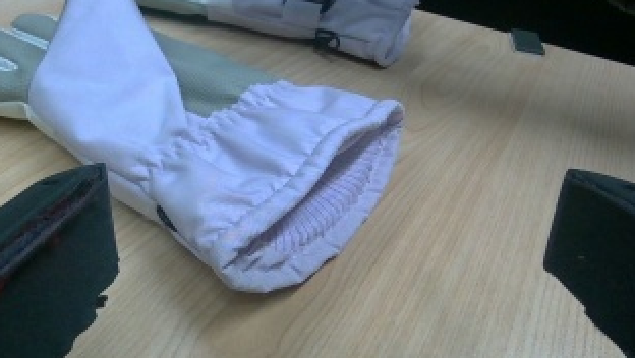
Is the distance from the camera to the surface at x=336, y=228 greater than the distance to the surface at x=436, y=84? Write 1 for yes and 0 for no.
0
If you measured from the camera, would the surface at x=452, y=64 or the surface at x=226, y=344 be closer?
the surface at x=226, y=344
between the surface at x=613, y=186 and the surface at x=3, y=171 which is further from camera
the surface at x=3, y=171
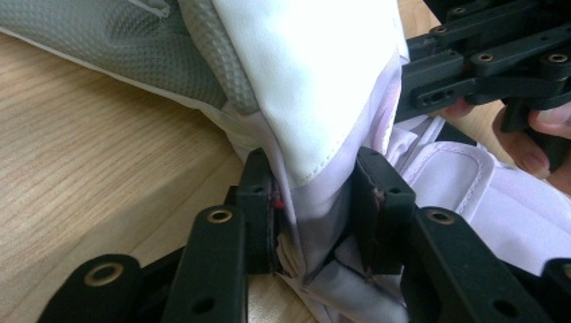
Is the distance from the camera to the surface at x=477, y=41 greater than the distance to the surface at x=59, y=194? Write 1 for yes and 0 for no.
1
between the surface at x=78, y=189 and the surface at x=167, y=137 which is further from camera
the surface at x=167, y=137
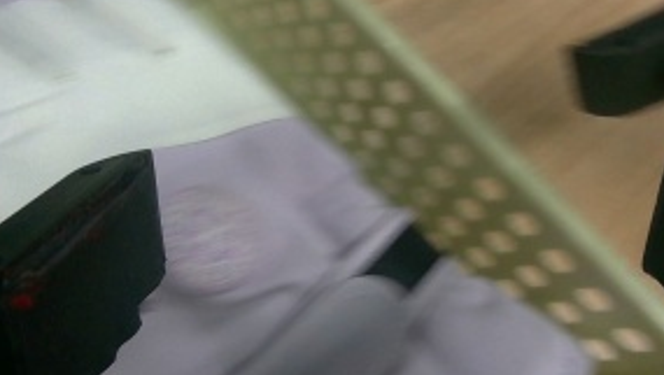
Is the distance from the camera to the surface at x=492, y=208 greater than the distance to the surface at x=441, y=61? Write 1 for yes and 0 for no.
0
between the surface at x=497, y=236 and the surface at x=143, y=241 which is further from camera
the surface at x=497, y=236
